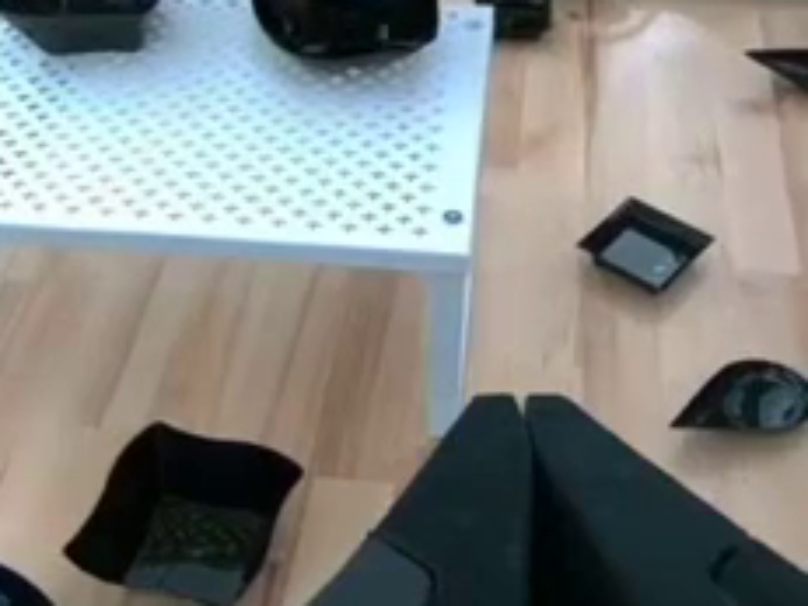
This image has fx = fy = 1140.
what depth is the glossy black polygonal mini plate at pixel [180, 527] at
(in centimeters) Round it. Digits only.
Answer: 53
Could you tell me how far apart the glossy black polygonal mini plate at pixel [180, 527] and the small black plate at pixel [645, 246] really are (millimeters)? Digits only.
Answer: 330
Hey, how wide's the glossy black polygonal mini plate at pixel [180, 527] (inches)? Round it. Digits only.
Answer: 3
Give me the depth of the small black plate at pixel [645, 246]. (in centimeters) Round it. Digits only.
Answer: 70
